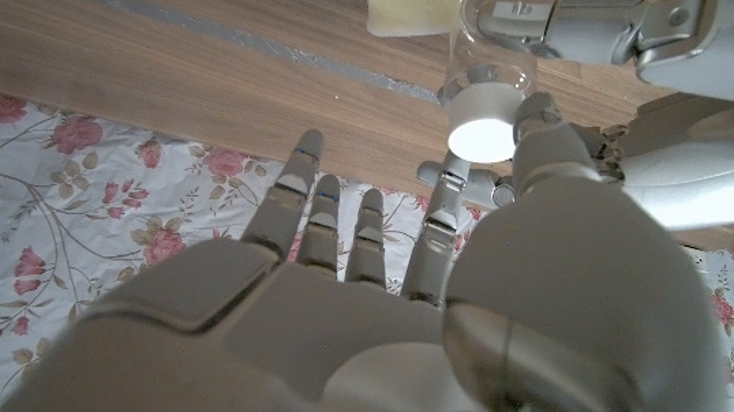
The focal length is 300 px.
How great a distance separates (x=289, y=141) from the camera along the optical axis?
1.570 ft

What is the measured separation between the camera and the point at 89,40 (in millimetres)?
357

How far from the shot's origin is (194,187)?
1.758ft

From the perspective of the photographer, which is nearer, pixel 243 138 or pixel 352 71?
pixel 352 71

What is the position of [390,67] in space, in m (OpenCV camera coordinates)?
(0.026, -0.129, 0.309)

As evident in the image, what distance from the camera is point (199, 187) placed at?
538mm

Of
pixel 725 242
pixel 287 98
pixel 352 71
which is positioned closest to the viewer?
pixel 352 71

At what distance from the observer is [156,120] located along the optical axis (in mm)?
495

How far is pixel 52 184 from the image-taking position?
0.495 meters

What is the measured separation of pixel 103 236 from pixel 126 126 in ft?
0.533

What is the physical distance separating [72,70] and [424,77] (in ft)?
1.398

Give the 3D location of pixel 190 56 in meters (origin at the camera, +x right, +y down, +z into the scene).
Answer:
(-0.187, -0.148, 0.352)

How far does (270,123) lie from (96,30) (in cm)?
18.2

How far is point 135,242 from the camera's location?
0.499m

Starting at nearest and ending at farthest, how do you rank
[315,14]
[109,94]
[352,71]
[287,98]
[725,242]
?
[315,14] → [352,71] → [287,98] → [109,94] → [725,242]

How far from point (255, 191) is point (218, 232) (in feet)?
0.277

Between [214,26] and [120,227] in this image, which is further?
[120,227]

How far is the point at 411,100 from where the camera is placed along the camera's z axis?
347 millimetres

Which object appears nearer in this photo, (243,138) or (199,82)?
(199,82)

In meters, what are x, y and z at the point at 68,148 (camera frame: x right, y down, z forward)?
(-0.445, -0.080, 0.512)

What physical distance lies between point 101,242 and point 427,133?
19.56 inches

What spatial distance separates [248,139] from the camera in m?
0.496

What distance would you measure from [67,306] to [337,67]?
19.07 inches
